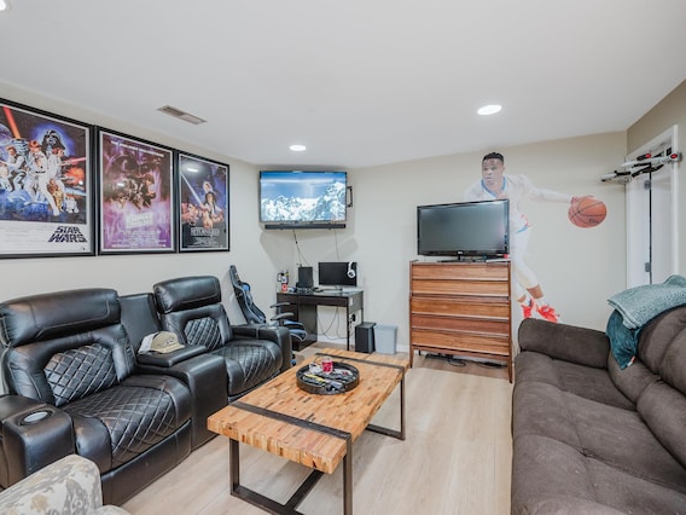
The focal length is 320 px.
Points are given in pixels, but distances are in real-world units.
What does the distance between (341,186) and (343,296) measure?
4.58 feet

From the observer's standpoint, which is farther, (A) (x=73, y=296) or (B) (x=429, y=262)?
(B) (x=429, y=262)

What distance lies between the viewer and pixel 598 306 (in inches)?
130

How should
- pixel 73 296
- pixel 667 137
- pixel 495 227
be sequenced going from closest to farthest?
pixel 73 296
pixel 667 137
pixel 495 227

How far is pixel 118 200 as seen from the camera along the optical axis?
103 inches

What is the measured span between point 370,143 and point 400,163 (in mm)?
917

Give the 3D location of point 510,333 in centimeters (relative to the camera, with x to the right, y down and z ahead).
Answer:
(163, 74, 319)

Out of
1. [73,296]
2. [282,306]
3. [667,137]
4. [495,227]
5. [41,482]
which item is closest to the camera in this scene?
[41,482]

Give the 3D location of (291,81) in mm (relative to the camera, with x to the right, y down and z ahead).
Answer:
(-336, -1141, 2080)

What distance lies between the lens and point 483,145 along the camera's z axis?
11.5ft

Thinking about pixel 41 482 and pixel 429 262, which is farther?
pixel 429 262

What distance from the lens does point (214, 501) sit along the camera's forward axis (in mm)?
1700

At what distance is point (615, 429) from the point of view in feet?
5.00

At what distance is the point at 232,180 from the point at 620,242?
4.14 m

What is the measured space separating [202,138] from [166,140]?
1.07 feet

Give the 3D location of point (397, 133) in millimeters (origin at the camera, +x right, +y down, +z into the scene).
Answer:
(523, -1185, 3096)

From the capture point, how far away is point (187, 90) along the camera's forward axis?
218cm

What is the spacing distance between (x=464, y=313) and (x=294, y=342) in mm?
2184

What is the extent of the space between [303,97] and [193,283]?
1.87m

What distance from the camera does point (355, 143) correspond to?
3365mm

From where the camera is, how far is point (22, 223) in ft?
6.72

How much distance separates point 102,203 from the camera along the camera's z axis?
249cm
